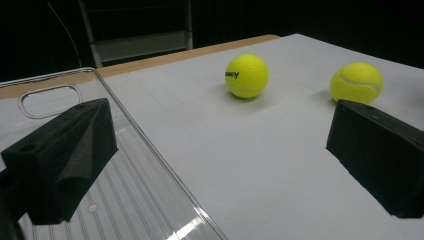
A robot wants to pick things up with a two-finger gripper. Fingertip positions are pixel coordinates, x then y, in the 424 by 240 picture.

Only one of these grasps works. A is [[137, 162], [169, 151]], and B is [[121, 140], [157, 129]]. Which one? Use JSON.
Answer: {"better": "B", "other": "slips"}

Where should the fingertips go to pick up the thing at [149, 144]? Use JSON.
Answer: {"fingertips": [[126, 136], [148, 127]]}

